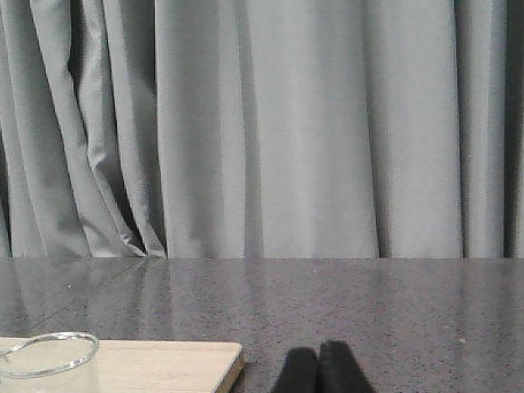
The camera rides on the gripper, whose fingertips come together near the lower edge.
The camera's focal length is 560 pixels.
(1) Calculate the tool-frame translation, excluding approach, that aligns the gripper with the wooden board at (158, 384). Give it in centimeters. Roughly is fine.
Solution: 11 left and 15 down
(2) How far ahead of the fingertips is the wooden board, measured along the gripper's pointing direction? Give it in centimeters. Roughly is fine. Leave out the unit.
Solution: 22
